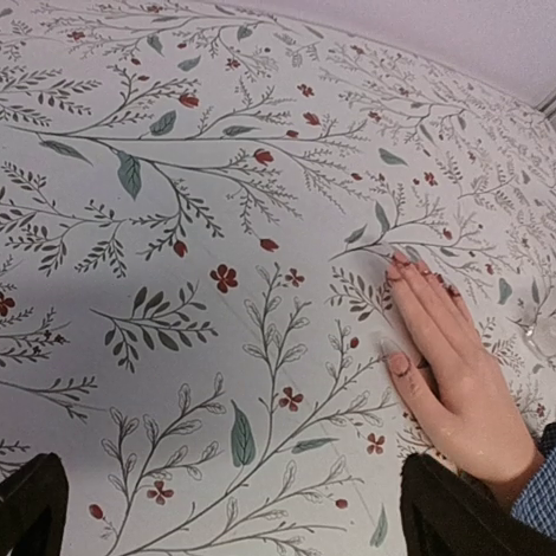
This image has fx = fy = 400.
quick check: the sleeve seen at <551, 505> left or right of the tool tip right
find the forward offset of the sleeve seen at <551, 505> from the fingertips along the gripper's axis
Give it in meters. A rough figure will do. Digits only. 0.03
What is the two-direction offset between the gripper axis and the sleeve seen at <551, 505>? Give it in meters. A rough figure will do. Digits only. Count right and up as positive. [0.21, -0.12]
